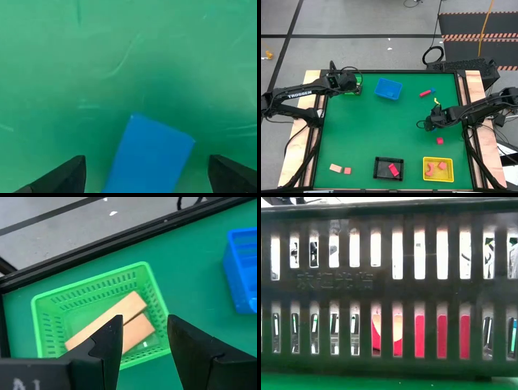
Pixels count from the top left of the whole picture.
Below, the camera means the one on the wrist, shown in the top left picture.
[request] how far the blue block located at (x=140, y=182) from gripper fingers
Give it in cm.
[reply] The blue block located at (x=140, y=182) lies roughly 0.9 cm from the fingertips.
